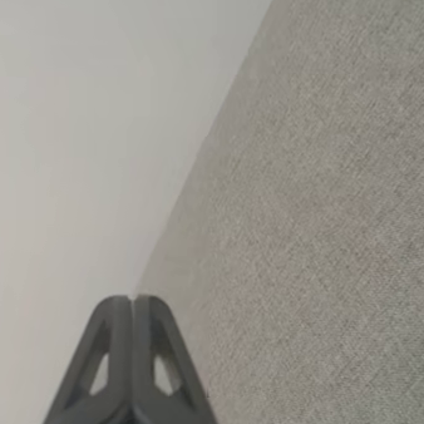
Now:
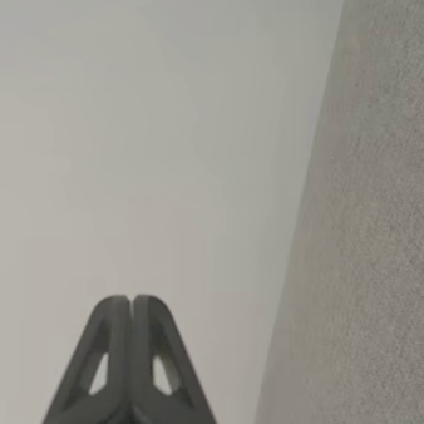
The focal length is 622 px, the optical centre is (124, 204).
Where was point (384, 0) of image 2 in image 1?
[289, 44]
